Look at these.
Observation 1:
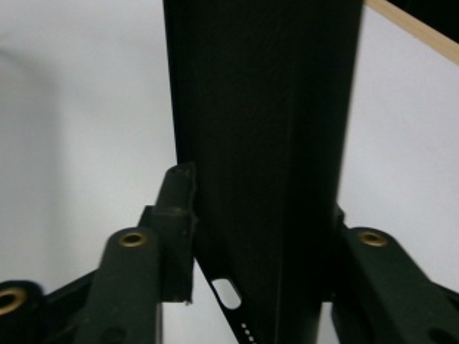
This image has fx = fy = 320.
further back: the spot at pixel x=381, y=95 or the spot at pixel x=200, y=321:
spot at pixel x=381, y=95
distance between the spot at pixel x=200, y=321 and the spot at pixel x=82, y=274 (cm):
7
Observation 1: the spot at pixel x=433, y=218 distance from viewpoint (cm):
23
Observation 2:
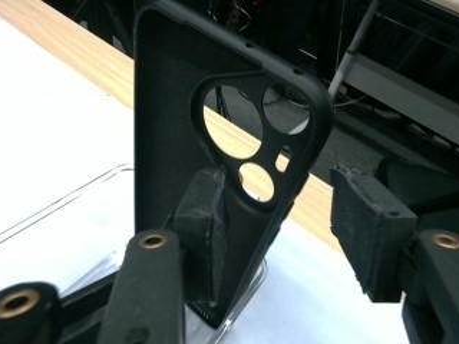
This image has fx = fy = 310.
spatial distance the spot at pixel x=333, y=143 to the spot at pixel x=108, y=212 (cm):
139
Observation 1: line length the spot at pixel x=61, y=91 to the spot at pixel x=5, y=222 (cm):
14
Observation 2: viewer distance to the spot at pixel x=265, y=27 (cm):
176
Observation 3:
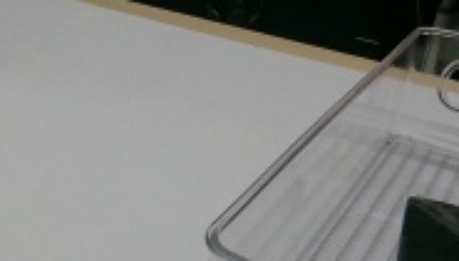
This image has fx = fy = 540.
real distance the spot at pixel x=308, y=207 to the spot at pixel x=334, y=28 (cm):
185
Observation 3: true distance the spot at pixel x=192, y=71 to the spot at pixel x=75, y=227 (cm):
23
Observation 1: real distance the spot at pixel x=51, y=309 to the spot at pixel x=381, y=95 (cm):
34
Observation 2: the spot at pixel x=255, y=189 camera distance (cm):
29
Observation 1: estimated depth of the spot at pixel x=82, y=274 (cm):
17
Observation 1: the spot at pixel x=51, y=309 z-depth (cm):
6
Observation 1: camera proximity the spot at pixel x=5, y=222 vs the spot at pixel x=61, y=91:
spot at pixel x=5, y=222
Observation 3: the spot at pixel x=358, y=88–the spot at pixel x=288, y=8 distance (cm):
189
